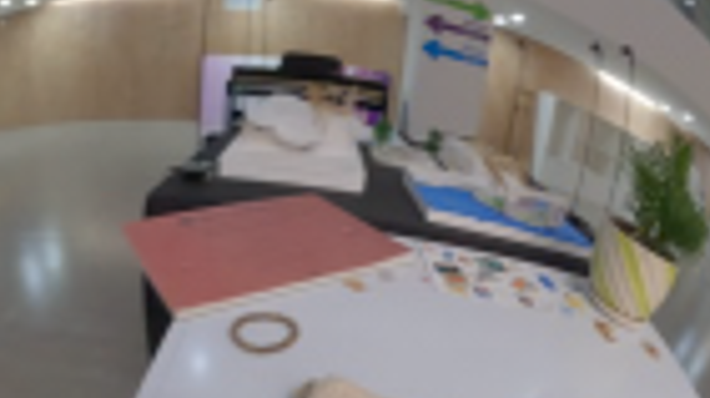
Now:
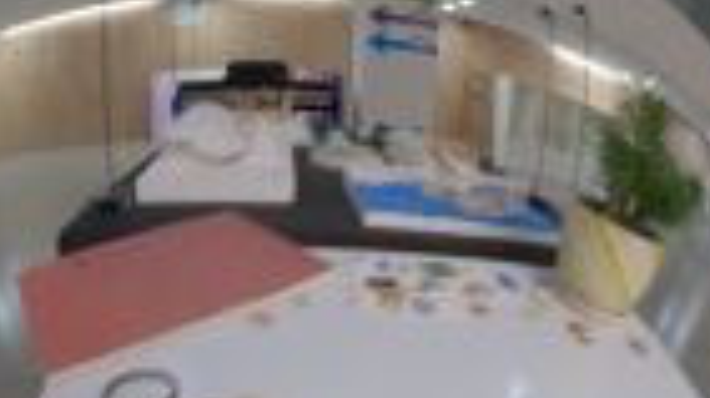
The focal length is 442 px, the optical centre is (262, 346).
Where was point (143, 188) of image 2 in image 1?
[225, 164]
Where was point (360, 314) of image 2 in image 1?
[432, 291]
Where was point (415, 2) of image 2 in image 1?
[469, 14]
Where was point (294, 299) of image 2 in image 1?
[380, 273]
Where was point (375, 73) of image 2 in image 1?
[426, 78]
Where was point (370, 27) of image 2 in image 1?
[424, 33]
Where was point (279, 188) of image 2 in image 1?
[351, 179]
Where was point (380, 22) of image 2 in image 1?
[435, 30]
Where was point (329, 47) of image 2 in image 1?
[381, 47]
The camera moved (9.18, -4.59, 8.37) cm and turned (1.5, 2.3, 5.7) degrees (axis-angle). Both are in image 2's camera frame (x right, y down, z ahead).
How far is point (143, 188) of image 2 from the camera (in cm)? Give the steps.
In image 1: (225, 164)
Lens distortion: too large to triangulate
Estimated depth ≈ 89.6 cm
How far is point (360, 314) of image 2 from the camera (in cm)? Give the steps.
In image 1: (432, 291)
Lens distortion: too large to triangulate
Estimated depth ≈ 49.5 cm
